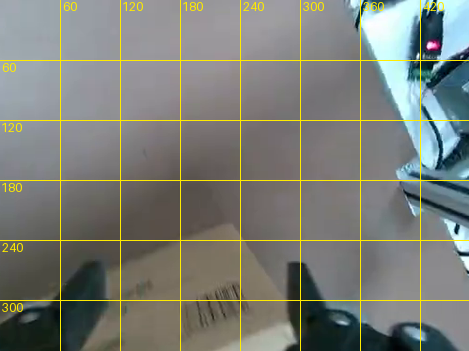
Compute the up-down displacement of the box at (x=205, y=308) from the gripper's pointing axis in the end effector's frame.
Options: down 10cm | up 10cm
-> down 10cm
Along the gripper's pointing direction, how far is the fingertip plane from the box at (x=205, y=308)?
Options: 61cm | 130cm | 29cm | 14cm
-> 14cm
